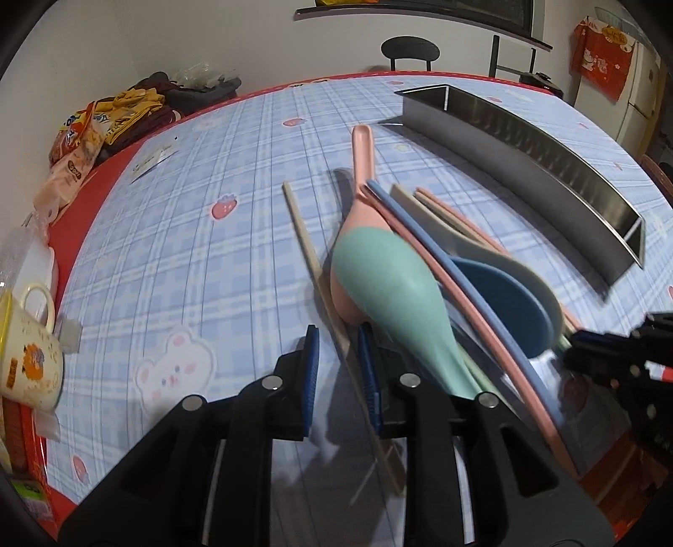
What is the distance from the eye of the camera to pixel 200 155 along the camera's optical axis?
0.272m

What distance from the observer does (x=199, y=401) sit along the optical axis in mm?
64

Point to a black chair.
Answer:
(410, 51)

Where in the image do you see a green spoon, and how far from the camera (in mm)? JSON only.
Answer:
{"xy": [400, 286], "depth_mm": 101}

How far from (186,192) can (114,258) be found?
0.105m

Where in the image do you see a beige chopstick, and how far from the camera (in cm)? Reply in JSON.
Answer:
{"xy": [311, 257], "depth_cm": 16.3}

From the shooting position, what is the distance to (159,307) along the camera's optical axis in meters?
0.154

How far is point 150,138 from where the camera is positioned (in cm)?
38.1

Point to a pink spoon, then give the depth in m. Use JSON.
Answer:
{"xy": [363, 152], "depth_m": 0.174}

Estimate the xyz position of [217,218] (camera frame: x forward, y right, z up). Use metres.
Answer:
(0.197, -0.099, 0.043)

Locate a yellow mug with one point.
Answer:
[25,349]

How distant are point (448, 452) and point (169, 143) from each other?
476 mm

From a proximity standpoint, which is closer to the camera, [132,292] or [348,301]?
[348,301]

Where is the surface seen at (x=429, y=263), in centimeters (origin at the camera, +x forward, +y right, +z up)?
(12.1, 4.5, 0.3)

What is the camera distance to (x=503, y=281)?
0.357 feet

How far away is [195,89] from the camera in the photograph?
0.644 meters

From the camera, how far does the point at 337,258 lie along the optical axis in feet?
0.406

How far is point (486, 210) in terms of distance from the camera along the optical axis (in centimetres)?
17.3

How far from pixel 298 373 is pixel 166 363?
0.349 feet

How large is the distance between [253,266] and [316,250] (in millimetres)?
44

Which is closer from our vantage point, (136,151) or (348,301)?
(348,301)

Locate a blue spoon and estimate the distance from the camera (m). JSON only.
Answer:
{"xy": [509, 307], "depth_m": 0.108}

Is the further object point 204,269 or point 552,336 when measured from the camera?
point 204,269
